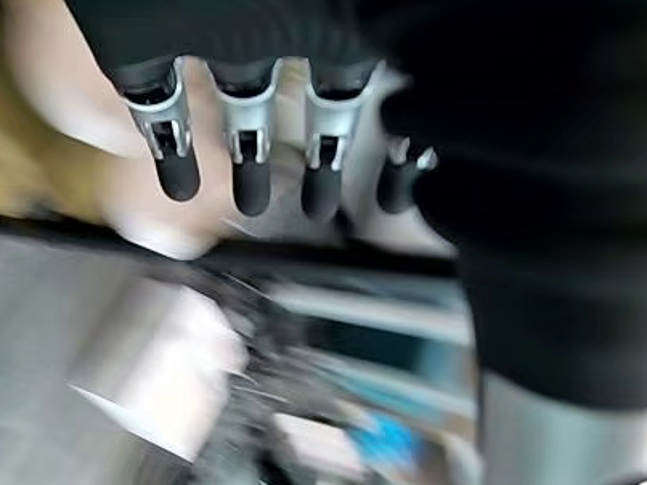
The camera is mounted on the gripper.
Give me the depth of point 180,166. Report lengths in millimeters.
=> About 195 millimeters.
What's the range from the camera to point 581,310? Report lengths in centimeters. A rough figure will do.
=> The camera is 10 centimeters from point 581,310.
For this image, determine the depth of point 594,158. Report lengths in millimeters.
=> Its depth is about 74 millimeters.
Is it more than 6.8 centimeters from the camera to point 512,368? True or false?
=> True
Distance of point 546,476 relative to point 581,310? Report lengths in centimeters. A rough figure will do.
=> 7 centimeters or so.
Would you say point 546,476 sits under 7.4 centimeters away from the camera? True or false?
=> False
